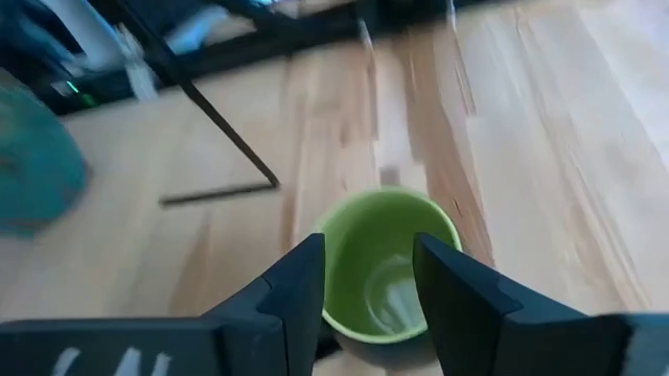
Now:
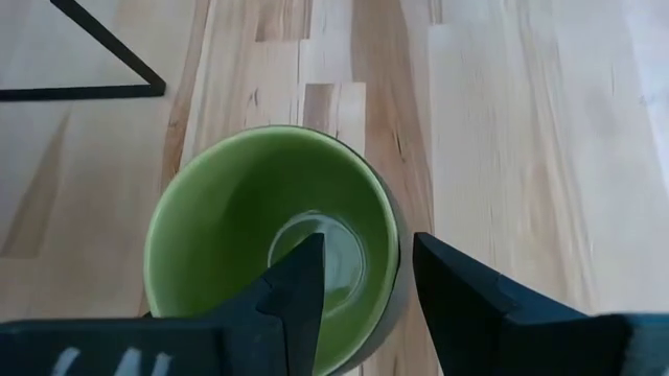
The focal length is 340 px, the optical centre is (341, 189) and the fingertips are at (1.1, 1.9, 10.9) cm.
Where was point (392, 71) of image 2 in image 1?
[443, 153]
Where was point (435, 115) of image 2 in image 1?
[481, 180]
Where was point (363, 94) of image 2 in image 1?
[423, 172]
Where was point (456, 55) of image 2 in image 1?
[490, 136]
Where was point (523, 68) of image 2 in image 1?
[546, 139]
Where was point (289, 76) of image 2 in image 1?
[366, 166]
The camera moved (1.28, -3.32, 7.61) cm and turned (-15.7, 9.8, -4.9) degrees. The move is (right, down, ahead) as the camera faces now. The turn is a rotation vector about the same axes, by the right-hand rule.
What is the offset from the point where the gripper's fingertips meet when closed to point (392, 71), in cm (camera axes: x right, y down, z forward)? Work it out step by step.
Match in image 1: (443, 153)
Lens distortion: small
Corrected for the turn = (443, 153) rotated by (15.7, -9.8, 4.9) degrees = (393, 64)
Disparity in y = 64 - 71 = -7 px, too small to triangulate
Depth by eye: about 24.6 cm
Right of the camera = (x - centre x) * depth / focal length = (392 - 341) * 24.6 / 340 = 3.7 cm
Down from the camera = (y - centre y) * depth / focal length = (71 - 189) * 24.6 / 340 = -8.5 cm
Offset = (right, down, depth) - fingertips = (3.7, -8.5, 24.6) - (1.1, 1.9, 10.9) = (2.6, -10.4, 13.7) cm
Between the fingers? no
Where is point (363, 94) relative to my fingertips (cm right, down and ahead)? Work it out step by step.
Match in image 1: (423, 172)
Lens distortion: small
Corrected for the turn = (423, 172) rotated by (15.7, -9.8, 4.9) degrees = (371, 81)
Disparity in y = 81 - 94 = -13 px
Pixels from centre = 81 - 189 = -108 px
Depth = (focal length * move down - pixels from centre * move ahead) / disparity = (340 * (-3.32) - (-108) * 7.61) / (-13) = (-1128.8 - (-821.88)) / (-13) = -306.92 / (-13) = 23.6 cm
Right of the camera = (x - centre x) * depth / focal length = (363 - 341) * 23.6 / 340 = 1.5 cm
Down from the camera = (y - centre y) * depth / focal length = (94 - 189) * 23.6 / 340 = -6.6 cm
Offset = (right, down, depth) - fingertips = (1.5, -6.6, 23.6) - (1.1, 1.9, 10.9) = (0.4, -8.5, 12.7) cm
Between the fingers? no
